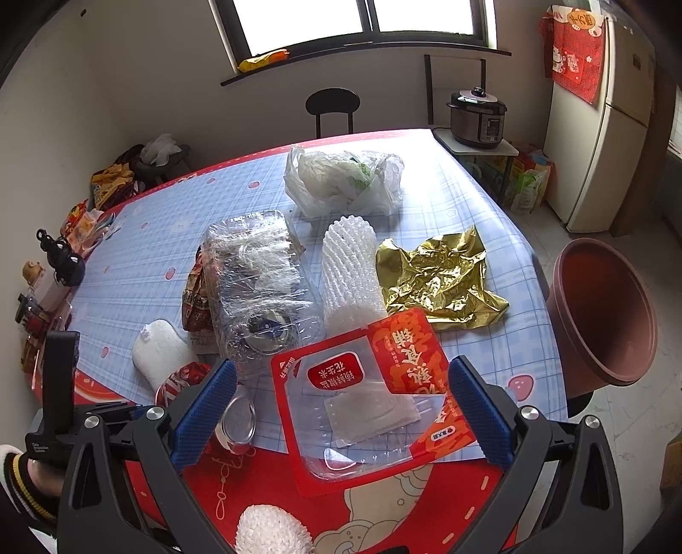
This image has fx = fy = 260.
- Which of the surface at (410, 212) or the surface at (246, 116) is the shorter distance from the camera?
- The surface at (410, 212).
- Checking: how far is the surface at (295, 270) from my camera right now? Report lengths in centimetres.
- 26.5cm.
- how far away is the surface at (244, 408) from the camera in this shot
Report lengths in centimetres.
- 22.2cm.
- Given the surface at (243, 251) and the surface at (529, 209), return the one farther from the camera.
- The surface at (529, 209).
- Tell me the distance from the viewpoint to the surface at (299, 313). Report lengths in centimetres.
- 24.5cm.
